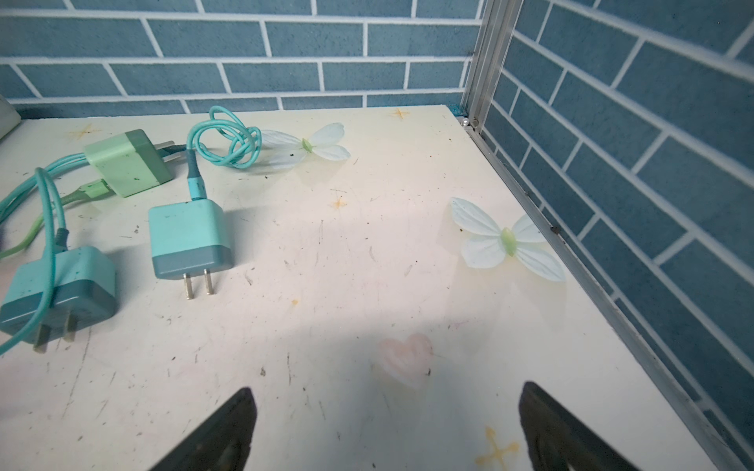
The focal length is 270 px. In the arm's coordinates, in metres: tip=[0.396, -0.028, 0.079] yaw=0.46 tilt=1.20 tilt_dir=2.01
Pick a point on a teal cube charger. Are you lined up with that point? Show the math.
Teal cube charger: pixel (189, 238)
Spot straight below the gripper: (376, 434)
Error right in the image ≈ -0.126 m
Error up in the image ≈ 0.098 m
Image right, in the arm's axes = (cos(yaw), sin(yaw)) = (cos(0.46), sin(0.46)) = (0.896, 0.444)
Image up, in the arm's axes = (-sin(yaw), cos(yaw)) = (-0.444, 0.896)
Move = error right × image right + error up × image up = -0.126 × (0.896, 0.444) + 0.098 × (-0.444, 0.896) = (-0.156, 0.032) m
Target = tip + move = (0.396, -0.028) + (-0.156, 0.032) = (0.240, 0.004) m
Length of the move = √((-0.156)² + 0.032²) = 0.159 m
Lined up (within 0.02 m)? 0.159 ≥ 0.02, so no
